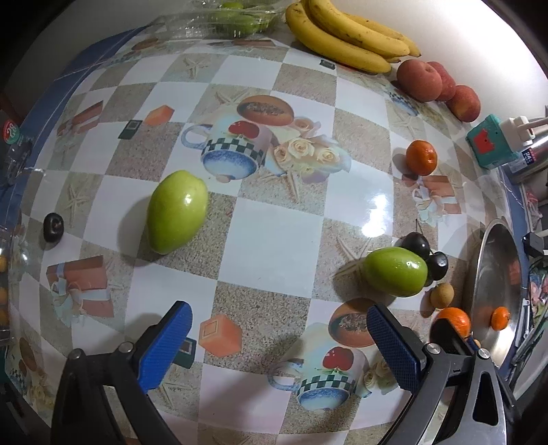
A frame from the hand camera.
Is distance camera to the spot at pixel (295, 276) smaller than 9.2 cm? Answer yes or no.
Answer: No
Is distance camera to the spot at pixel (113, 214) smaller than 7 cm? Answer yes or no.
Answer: No
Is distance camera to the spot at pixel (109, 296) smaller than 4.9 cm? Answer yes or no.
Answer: No
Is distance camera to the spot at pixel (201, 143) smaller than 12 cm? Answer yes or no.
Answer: No
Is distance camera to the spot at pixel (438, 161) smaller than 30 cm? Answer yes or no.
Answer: Yes
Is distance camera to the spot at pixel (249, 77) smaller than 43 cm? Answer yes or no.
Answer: Yes
